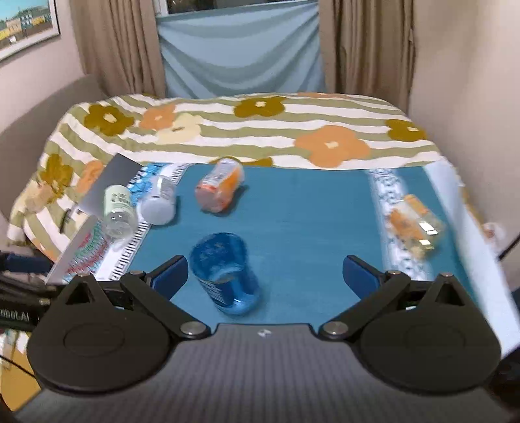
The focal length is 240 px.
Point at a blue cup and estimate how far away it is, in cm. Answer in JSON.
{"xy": [219, 259], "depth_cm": 28.8}
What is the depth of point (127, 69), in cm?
130.9
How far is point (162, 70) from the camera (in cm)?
144.6
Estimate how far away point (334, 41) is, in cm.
117.4
